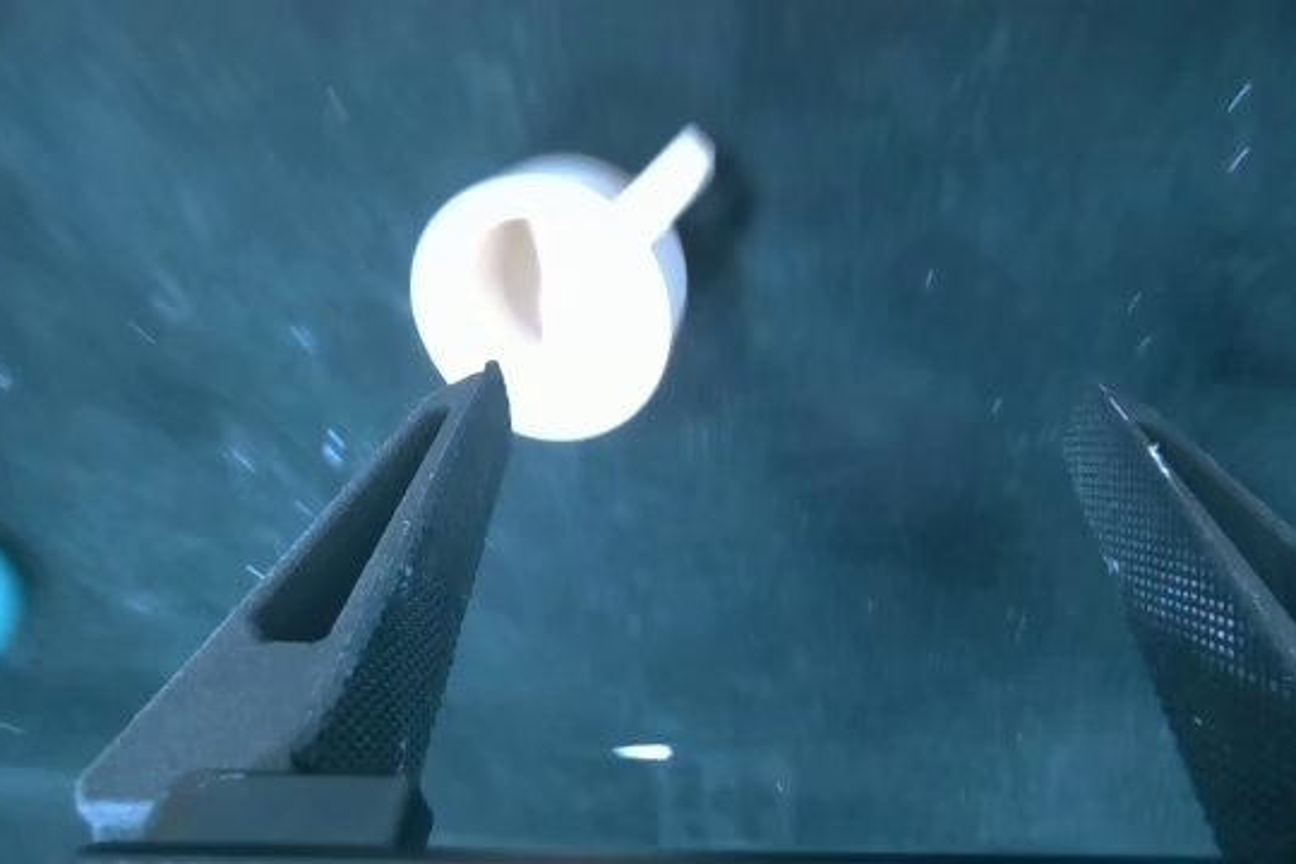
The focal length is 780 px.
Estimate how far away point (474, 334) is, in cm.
18.2
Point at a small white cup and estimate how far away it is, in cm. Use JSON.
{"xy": [550, 294], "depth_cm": 19.7}
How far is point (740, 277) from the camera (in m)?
0.195
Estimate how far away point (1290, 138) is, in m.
0.171
